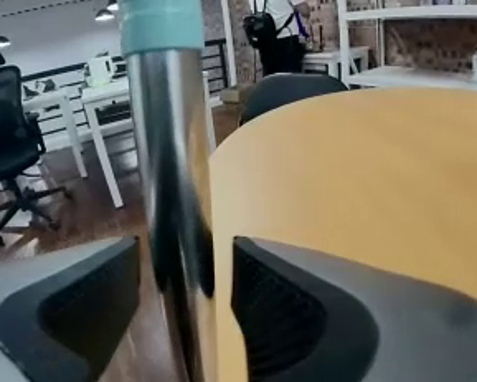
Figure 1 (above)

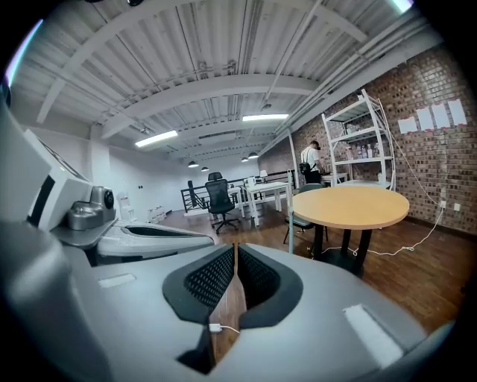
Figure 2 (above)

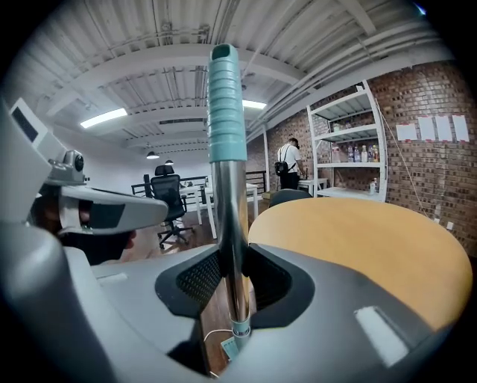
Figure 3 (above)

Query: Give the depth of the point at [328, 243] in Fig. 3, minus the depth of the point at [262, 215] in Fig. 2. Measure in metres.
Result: -2.55
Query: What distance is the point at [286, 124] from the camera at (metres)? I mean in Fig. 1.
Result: 0.54
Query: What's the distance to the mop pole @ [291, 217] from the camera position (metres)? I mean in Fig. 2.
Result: 0.75
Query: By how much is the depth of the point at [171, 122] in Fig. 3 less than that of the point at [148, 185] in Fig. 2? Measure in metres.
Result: 0.89
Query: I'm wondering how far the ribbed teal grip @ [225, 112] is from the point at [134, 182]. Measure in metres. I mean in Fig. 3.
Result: 6.18
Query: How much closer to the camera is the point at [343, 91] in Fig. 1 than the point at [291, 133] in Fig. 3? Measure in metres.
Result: 1.90
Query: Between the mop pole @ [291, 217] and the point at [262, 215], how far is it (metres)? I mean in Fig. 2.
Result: 2.16
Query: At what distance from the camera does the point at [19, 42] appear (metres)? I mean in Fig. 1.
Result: 2.98
